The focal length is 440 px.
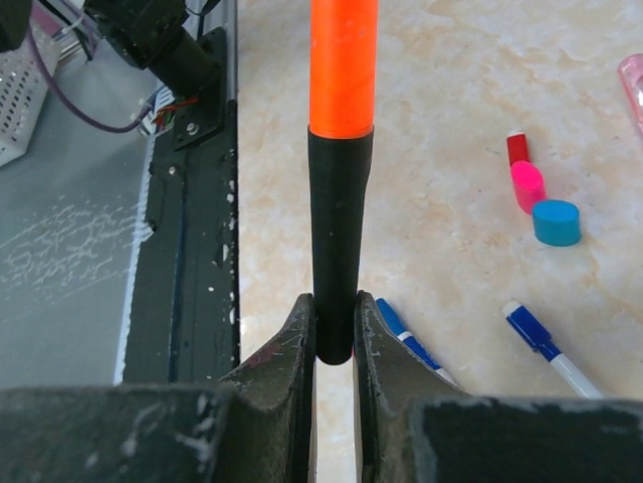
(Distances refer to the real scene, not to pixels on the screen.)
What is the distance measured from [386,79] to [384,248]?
176mm

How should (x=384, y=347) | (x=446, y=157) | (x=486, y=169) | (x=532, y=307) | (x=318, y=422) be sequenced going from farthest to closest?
(x=446, y=157) → (x=486, y=169) → (x=532, y=307) → (x=384, y=347) → (x=318, y=422)

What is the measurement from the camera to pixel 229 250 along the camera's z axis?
1.314ft

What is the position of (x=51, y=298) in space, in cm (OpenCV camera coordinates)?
(-29.7, 6.3, 49.6)

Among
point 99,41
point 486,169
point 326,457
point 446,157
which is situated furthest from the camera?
point 99,41

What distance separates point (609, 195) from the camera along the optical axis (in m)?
0.257

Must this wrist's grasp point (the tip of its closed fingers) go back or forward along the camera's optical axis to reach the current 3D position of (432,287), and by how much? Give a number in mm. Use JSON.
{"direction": "forward", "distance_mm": 141}

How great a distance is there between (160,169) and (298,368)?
1.538 feet

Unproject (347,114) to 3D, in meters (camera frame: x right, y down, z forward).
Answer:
(0.006, -0.029, 0.100)

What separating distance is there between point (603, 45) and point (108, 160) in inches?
21.95

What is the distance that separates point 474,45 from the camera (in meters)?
0.368

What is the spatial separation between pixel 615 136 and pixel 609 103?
0.029 m

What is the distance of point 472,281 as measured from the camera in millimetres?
277

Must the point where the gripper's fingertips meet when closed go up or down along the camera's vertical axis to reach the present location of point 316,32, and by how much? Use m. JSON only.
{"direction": "up", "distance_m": 0.067}

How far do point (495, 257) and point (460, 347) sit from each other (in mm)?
64

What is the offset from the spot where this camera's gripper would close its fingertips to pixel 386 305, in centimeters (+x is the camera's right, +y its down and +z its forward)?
(3.8, 2.1, 14.1)

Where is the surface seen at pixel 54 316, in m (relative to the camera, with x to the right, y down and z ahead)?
(-0.283, 0.080, 0.478)

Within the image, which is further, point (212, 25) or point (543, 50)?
point (212, 25)

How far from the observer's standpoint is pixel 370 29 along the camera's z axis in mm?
93

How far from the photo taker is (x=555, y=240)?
25.5 centimetres

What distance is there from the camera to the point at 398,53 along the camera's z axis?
0.412 metres

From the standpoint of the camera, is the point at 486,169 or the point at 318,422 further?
the point at 486,169

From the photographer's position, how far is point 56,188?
613 millimetres

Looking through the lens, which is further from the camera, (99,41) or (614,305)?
(99,41)

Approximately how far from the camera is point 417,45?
1.323ft

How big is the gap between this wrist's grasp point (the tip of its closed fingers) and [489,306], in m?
0.154

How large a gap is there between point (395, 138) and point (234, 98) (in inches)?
9.18
